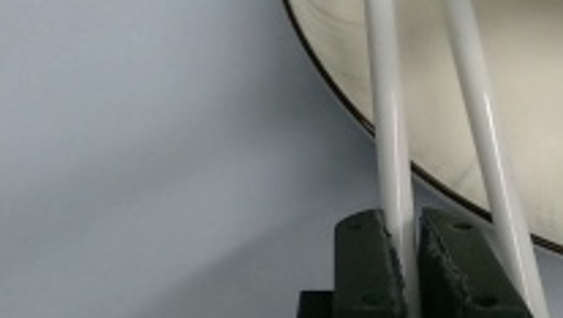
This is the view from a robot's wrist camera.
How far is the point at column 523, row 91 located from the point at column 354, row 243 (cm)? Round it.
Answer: about 9 cm
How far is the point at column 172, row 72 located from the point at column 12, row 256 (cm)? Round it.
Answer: about 6 cm
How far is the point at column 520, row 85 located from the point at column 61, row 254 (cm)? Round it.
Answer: about 12 cm
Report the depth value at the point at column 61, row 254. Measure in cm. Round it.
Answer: about 14 cm
